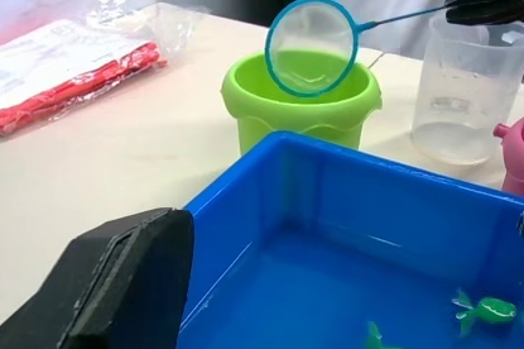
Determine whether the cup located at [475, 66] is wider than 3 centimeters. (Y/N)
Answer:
Y
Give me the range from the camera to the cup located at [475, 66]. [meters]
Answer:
about 0.353 meters
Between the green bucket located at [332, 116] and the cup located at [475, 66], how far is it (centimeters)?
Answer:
about 12.5 centimeters
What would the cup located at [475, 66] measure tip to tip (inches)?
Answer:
about 4.4 inches
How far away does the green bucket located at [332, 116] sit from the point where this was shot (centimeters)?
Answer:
about 30.5 centimeters
